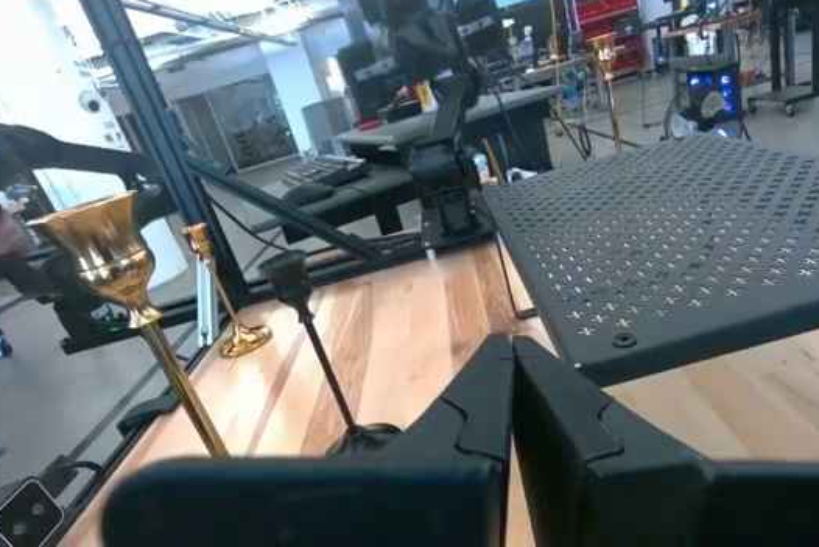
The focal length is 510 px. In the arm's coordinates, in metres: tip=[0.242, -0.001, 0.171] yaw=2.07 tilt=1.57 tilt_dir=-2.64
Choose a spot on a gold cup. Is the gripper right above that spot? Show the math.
Gold cup: pixel (97, 242)
Spot straight below the gripper: (558, 540)
Offset right in the image ≈ -0.125 m
Offset up in the image ≈ 0.060 m
Image right, in the arm's axes = (cos(yaw), sin(yaw)) = (cos(2.07), sin(2.07)) = (-0.479, 0.878)
Image up, in the arm's axes = (-sin(yaw), cos(yaw)) = (-0.878, -0.479)
Move = offset right × image right + offset up × image up = -0.125 × (-0.479, 0.878) + 0.060 × (-0.878, -0.479) = (0.007, -0.138) m
New position = tip + move = (0.242, -0.001) + (0.007, -0.138) = (0.249, -0.139) m
Length of the move = √(0.007² + (-0.138)²) = 0.138 m
Lined up (within 0.02 m)? 0.138 ≥ 0.02, so no
